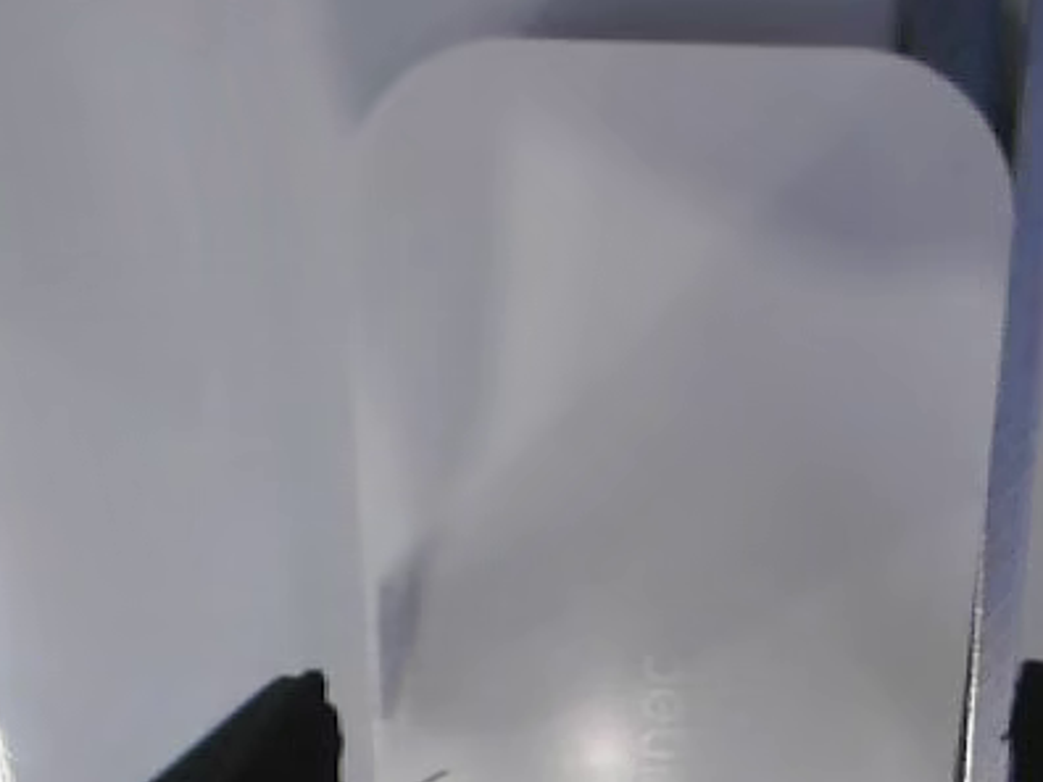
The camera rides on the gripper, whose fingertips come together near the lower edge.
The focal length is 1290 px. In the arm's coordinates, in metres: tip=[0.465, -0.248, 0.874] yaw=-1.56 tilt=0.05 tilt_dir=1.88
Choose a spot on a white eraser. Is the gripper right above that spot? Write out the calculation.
White eraser: at (675, 559)
Going straight down, the gripper lands at: (671, 676)
Gap right in the image ~ 0.000 m
Gap up in the image ~ 0.013 m
Image right, in the arm's axes = (cos(yaw), sin(yaw)) = (cos(-1.56), sin(-1.56)) = (0.011, -1.000)
Image up, in the arm's axes = (-sin(yaw), cos(yaw)) = (1.000, 0.011)
Move = gap right * image right + gap up * image up = 0.000 * (0.011, -1.000) + 0.013 * (1.000, 0.011) = (0.013, 0.000) m
Goal = tip + move = (0.465, -0.248) + (0.013, 0.000) = (0.478, -0.248) m
Distance to move = sqrt(0.013**2 + 0.000**2) = 0.013 m
Lined up (within 0.02 m)? 0.013 < 0.02, so yes
